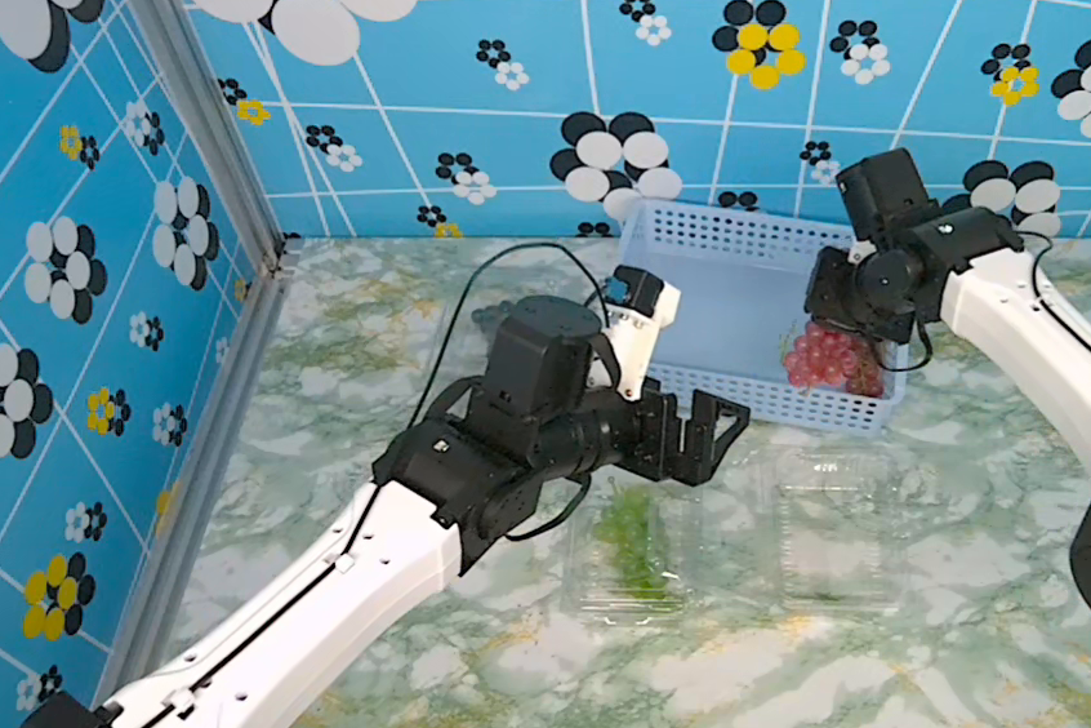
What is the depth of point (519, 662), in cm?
89.3
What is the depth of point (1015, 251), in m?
0.673
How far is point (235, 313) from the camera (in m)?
1.205
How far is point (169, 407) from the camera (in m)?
1.055
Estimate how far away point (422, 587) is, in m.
0.528
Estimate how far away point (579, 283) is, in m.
1.197
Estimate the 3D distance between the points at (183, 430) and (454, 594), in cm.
40.2
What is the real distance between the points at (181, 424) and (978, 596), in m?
0.879
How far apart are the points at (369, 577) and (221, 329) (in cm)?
79.0
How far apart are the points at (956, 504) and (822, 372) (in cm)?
21.8
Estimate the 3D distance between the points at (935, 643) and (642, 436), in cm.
41.2
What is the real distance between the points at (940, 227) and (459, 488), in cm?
39.0
